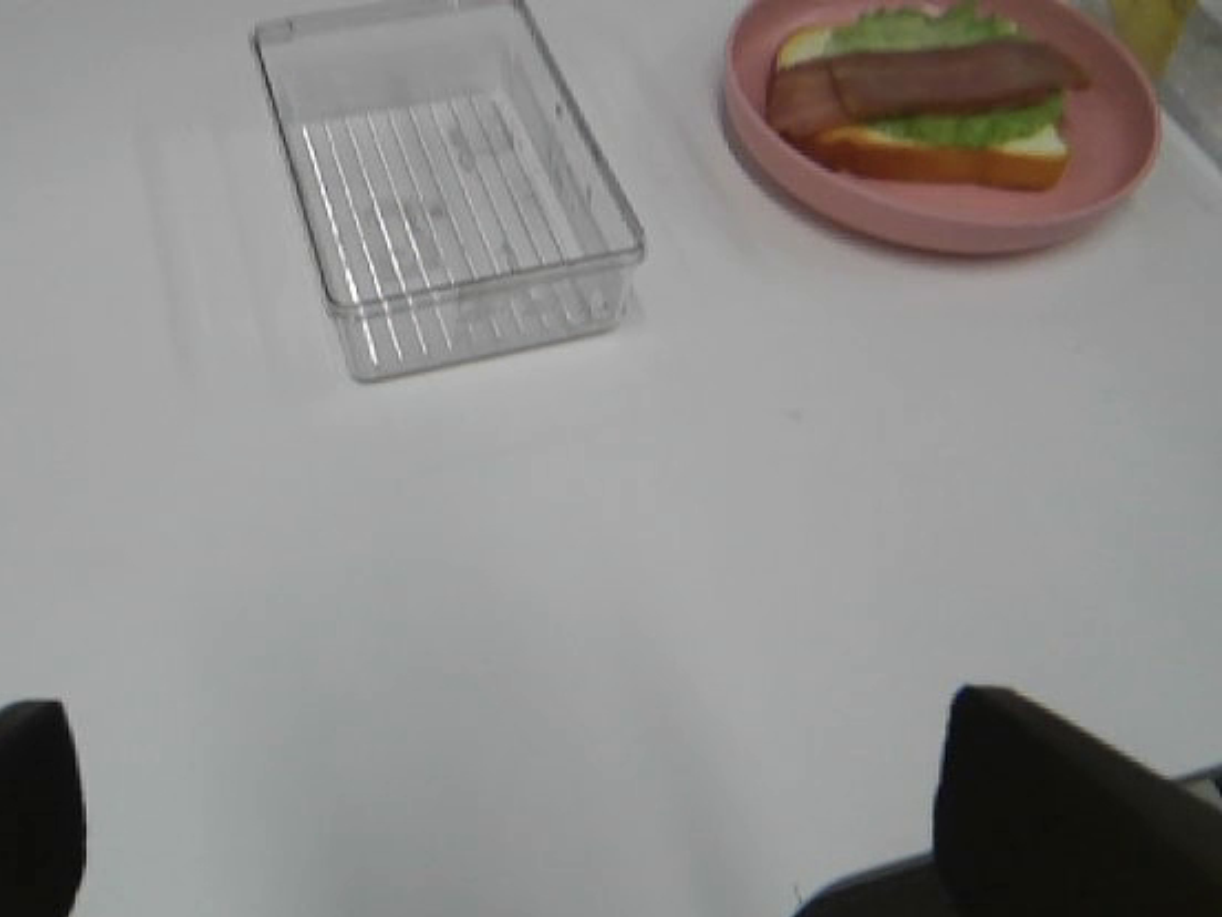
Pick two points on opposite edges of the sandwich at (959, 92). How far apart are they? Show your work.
Actual span ≈ 13.8 cm
Opposite edges: (771, 78), (1063, 100)
Apparent span = √((1063 − 771)² + (100 − 78)²) = 293 px
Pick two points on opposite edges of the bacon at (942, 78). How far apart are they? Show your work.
Actual span ≈ 15.3 cm
Opposite edges: (769, 104), (1073, 59)
Apparent span = √((1073 − 769)² + (104 − 59)²) = 307 px
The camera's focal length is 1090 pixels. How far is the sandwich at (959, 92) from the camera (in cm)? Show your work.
Distance from the camera = focal length × actual span ÷ apparent span = 1090 × 13.8 ÷ 293 = 51.3 cm
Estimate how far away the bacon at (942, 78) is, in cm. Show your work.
Distance from the camera = focal length × actual span ÷ apparent span = 1090 × 15.3 ÷ 307 = 54.3 cm
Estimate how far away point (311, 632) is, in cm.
39.5
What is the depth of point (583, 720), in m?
0.378
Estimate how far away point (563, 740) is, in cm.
37.4
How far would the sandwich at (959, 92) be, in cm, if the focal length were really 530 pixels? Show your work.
Distance from the camera = focal length × actual span ÷ apparent span = 530 × 13.8 ÷ 293 = 25.0 cm
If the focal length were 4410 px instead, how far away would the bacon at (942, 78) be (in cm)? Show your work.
Distance from the camera = focal length × actual span ÷ apparent span = 4410 × 15.3 ÷ 307 = 219.8 cm
